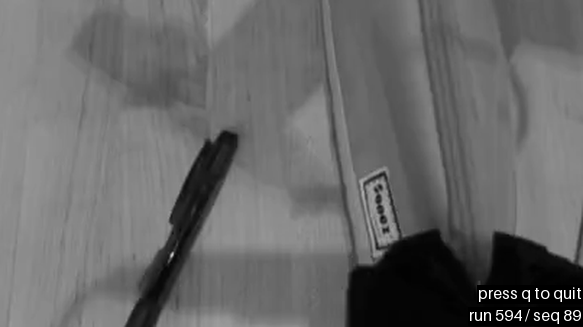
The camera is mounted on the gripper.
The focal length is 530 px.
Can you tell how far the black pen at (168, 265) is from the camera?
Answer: 263 millimeters
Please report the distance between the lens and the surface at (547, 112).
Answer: 287 millimeters
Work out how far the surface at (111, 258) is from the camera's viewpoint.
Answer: 270 millimeters
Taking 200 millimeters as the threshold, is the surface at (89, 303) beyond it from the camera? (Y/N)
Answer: Y
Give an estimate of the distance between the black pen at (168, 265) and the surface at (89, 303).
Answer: 43 millimeters
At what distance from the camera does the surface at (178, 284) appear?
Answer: 265 millimeters
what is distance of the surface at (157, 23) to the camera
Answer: 307 millimeters
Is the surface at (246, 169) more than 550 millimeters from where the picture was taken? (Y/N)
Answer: N
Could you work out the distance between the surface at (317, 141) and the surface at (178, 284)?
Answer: 103 millimeters
